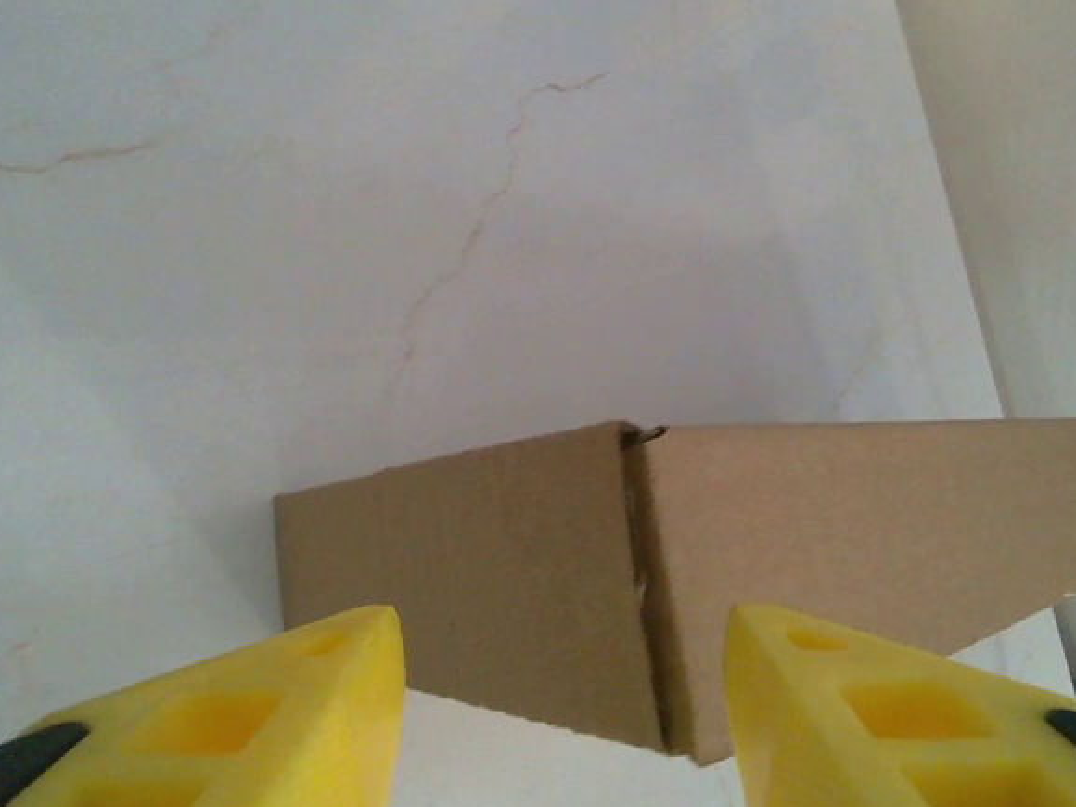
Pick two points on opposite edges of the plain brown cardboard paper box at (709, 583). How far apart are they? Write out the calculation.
Physical size ~ 5.4 cm
Endpoints: (709, 428), (711, 760)
Size in pixels = sqrt((711 - 709)**2 + (760 - 428)**2) = 332 px
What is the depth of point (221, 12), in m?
0.25
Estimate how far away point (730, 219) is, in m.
0.42
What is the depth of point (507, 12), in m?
0.34
